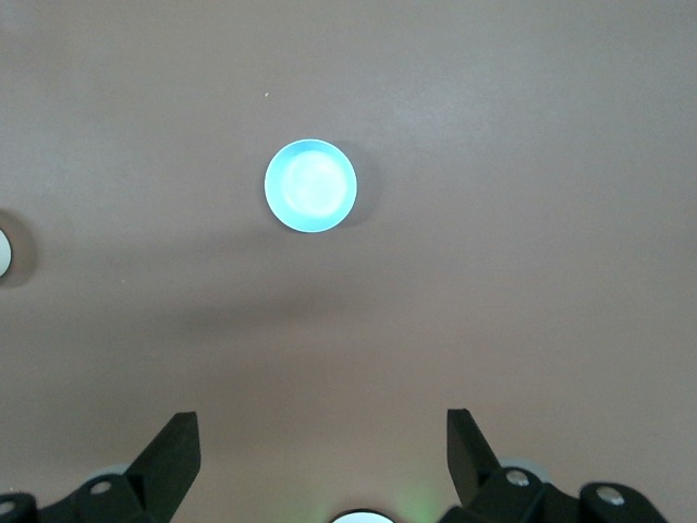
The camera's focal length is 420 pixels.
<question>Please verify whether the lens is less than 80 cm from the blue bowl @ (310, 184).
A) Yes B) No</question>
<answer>A</answer>
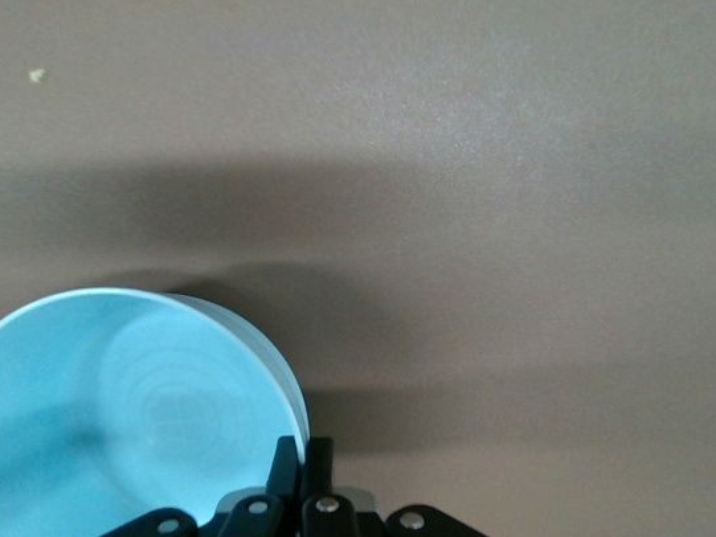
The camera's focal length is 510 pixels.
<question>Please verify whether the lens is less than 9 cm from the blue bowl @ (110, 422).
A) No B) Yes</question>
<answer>A</answer>
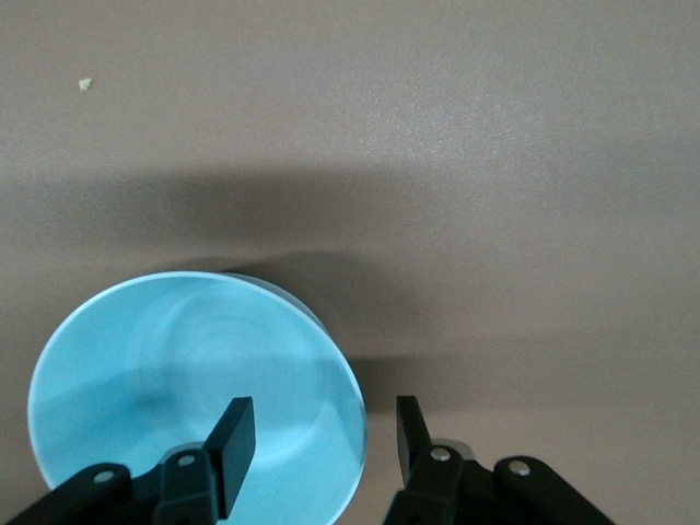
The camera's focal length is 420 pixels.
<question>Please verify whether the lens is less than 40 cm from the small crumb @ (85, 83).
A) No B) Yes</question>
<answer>B</answer>
